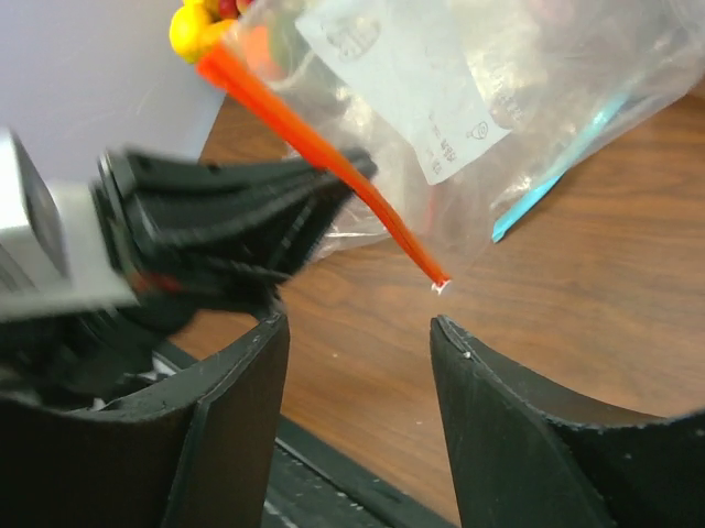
depth from camera for point [517, 118]
A. 44.7 centimeters
B. 86.8 centimeters
Answer: A
Which is nearer to the camera, would you say: point [556, 275] or point [321, 173]?
A. point [556, 275]
B. point [321, 173]
Answer: B
Please report the distance between the lens and point [120, 18].
A. 21.6 centimeters
B. 12.1 centimeters
C. 38.5 centimeters
D. 68.6 centimeters
Answer: D
What is the direct line distance between point [120, 18] and point [556, 275]?
A. 75.6 centimeters
B. 126.2 centimeters
Answer: A
Point [248, 113] and point [572, 287]: which is further from the camera?
A. point [572, 287]
B. point [248, 113]
Answer: B
Measure the straight-line distance from point [517, 118] to point [105, 136].
A. 36.3 centimeters
B. 64.6 centimeters
Answer: B
